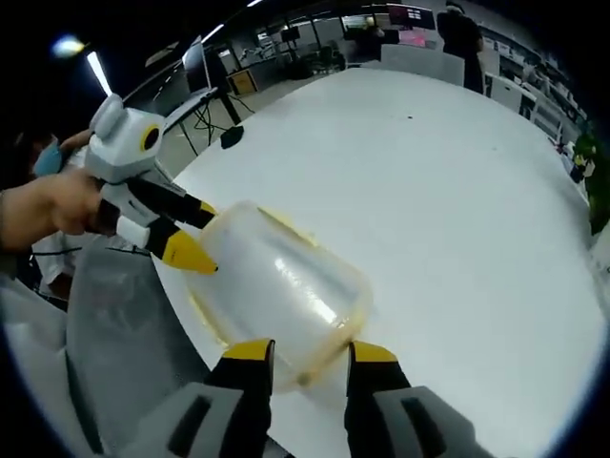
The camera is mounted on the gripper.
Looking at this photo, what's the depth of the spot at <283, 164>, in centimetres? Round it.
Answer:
35
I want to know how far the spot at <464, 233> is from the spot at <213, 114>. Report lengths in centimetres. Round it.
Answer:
419
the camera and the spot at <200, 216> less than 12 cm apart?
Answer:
Nope.
